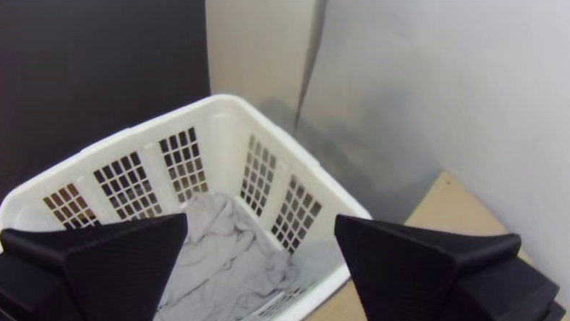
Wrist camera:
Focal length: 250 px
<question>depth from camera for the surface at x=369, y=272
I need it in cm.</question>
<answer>Around 8.1 cm.</answer>
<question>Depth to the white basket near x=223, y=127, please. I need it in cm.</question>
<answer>51.4 cm, roughly.</answer>
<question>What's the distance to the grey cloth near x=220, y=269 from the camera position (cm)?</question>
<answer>48.1 cm, roughly.</answer>
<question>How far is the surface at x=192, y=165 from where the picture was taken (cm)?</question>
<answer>Around 53.7 cm.</answer>
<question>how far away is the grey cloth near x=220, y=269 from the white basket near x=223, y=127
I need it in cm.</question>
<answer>30.4 cm or so.</answer>
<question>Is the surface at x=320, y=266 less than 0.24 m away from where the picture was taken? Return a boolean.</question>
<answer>False</answer>
